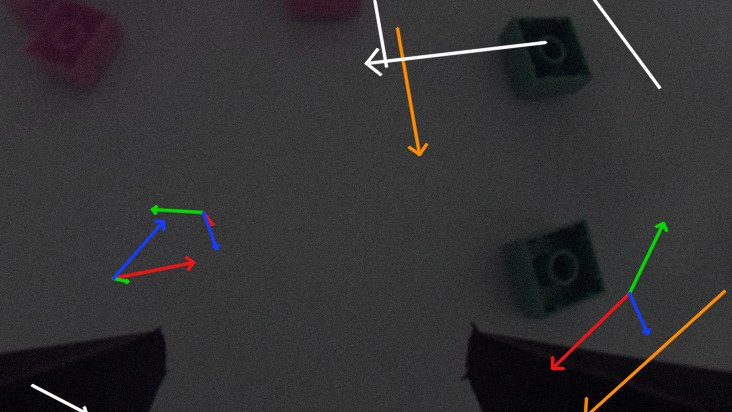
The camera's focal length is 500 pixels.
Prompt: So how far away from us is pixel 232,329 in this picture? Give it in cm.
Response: Around 18.2 cm

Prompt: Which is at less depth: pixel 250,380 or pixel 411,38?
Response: Pixel 250,380

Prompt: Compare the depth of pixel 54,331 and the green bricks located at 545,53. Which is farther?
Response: The green bricks located at 545,53

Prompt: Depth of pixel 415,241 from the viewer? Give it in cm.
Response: Around 19.7 cm

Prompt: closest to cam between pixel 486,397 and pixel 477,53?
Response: Pixel 486,397

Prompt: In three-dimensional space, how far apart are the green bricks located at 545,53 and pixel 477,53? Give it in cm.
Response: Around 3.2 cm

